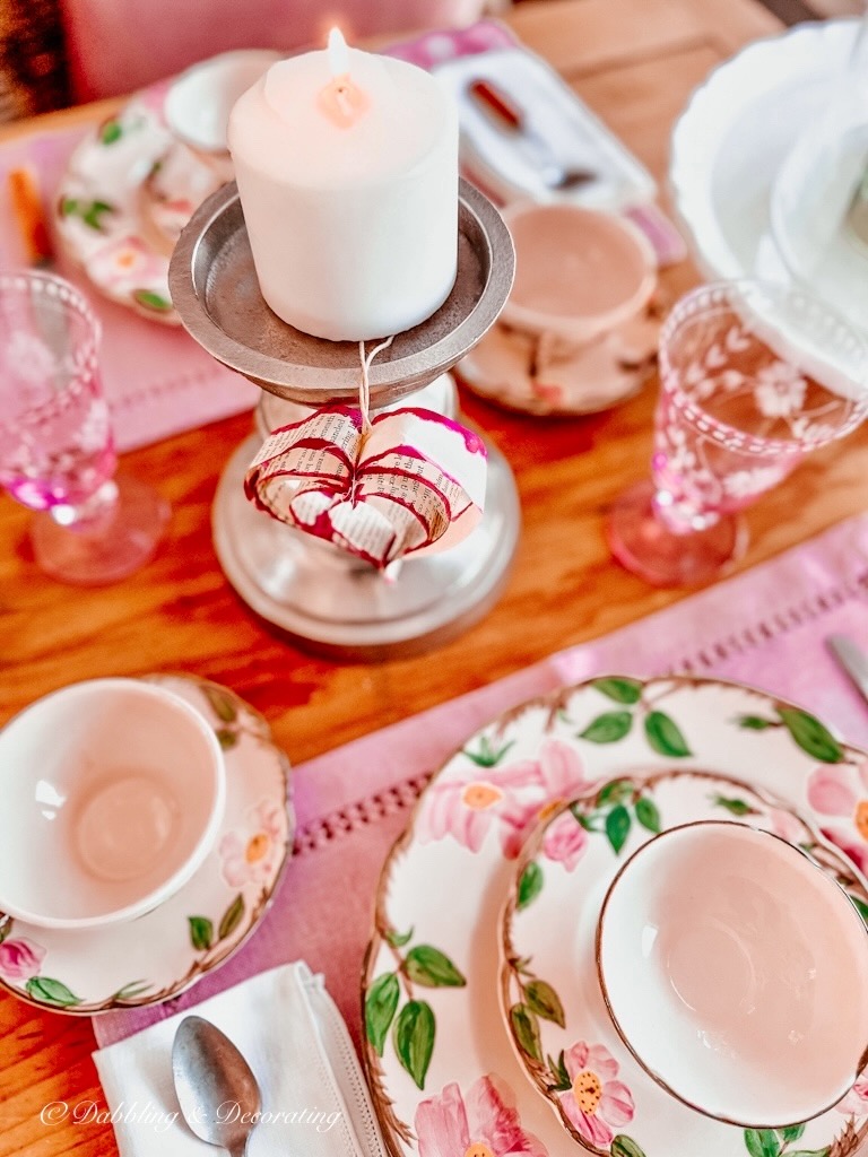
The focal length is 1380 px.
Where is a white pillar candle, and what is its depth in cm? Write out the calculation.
Location: (348, 190)
Opposite edges: (332, 33), (367, 338)
Apparent size = sqrt((367 - 332)**2 + (338 - 33)**2) = 307 px
Actual size ~ 10.3 cm
Depth = focal length * actual size / apparent size = 1380 * 10.3 / 307 = 46.3 cm
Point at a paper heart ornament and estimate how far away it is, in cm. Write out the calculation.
Location: (374, 480)
Opposite edges: (246, 473), (483, 487)
Apparent size = sqrt((483 - 246)**2 + (487 - 473)**2) = 237 px
Actual size ~ 8.1 cm
Depth = focal length * actual size / apparent size = 1380 * 8.1 / 237 = 47.2 cm
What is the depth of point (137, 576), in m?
0.618
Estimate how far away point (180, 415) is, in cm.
66.0
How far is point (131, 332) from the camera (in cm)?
68.5
